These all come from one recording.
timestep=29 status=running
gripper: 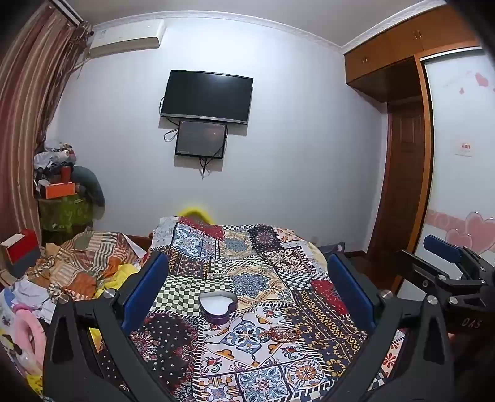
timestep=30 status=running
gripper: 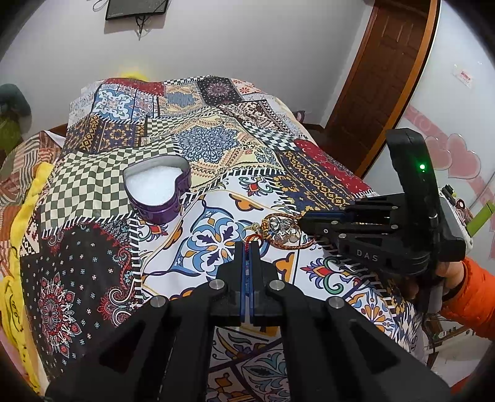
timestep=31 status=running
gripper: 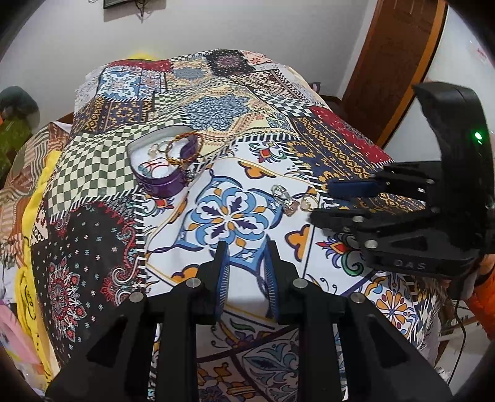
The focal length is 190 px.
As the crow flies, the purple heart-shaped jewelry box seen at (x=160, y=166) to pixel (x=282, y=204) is 14.5 cm.
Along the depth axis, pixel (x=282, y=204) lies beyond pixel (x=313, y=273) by 5.7 cm.
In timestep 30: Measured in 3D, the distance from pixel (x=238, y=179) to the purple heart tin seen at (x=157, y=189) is 10.9 cm.
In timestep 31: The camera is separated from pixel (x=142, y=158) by 21.9 cm.
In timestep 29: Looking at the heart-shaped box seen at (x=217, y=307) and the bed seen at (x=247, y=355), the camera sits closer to the bed.
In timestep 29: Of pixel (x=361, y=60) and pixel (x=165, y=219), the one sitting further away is pixel (x=361, y=60).
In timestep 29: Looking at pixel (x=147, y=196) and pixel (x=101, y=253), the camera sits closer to pixel (x=101, y=253).
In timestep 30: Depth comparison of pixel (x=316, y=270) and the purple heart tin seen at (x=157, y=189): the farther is the purple heart tin seen at (x=157, y=189).
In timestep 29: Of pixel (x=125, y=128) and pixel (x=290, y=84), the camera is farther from pixel (x=290, y=84).
